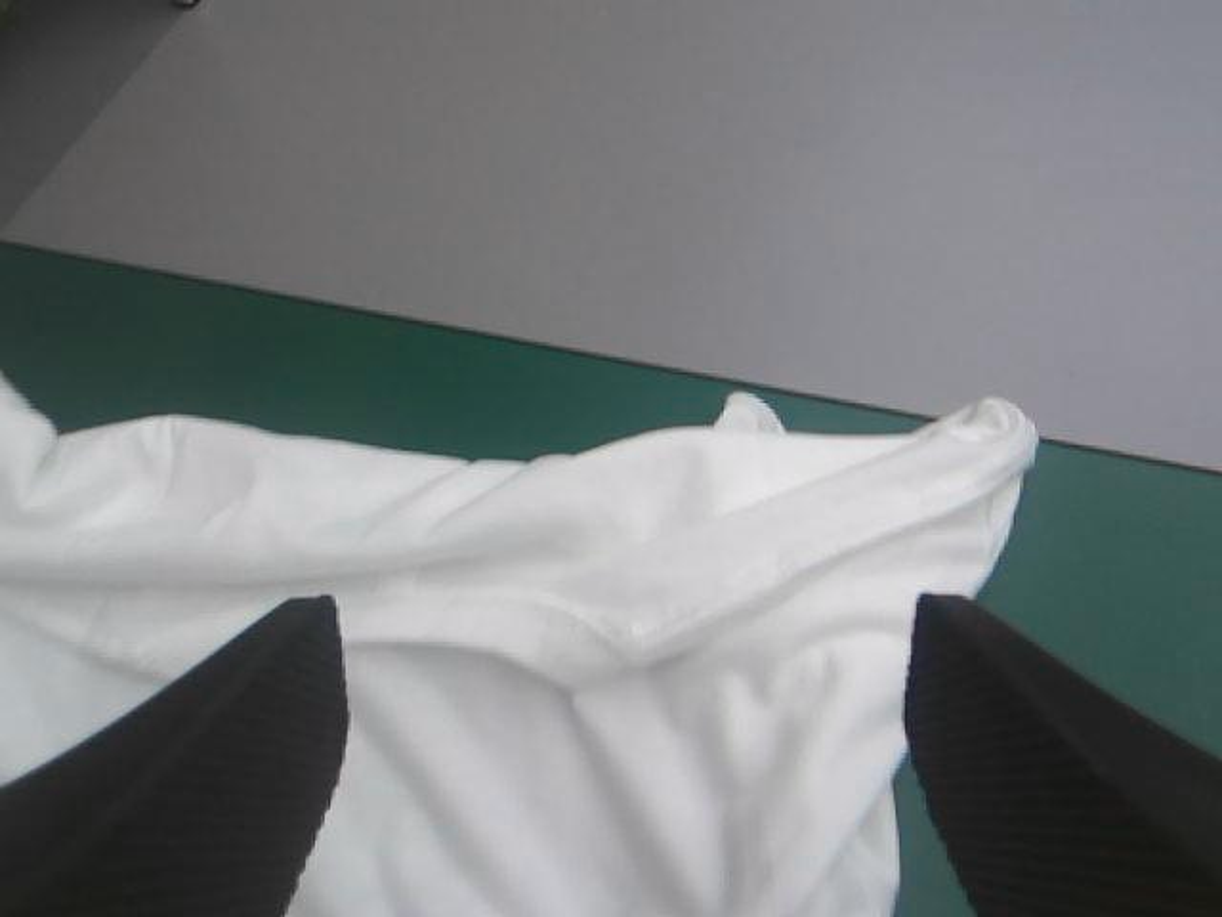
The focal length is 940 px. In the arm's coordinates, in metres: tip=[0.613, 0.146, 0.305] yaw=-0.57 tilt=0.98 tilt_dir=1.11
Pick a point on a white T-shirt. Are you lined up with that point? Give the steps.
White T-shirt: at (625, 654)
Going straight down, the gripper lands at: (708, 902)
Offset right in the picture ≈ -0.024 m
Offset up in the picture ≈ 0.071 m
Picture right, in the arm's axes = (cos(yaw), sin(yaw)) = (cos(-0.57), sin(-0.57)) = (0.842, -0.540)
Picture up, in the arm's axes = (-sin(yaw), cos(yaw)) = (0.540, 0.842)
Move = offset right × picture right + offset up × picture up = -0.024 × (0.842, -0.540) + 0.071 × (0.540, 0.842) = (0.018, 0.073) m
Target = tip + move = (0.613, 0.146) + (0.018, 0.073) = (0.631, 0.219) m
Length of the move = √(0.018² + 0.073²) = 0.075 m
Lined up (within 0.02 m)? 0.075 ≥ 0.02, so no
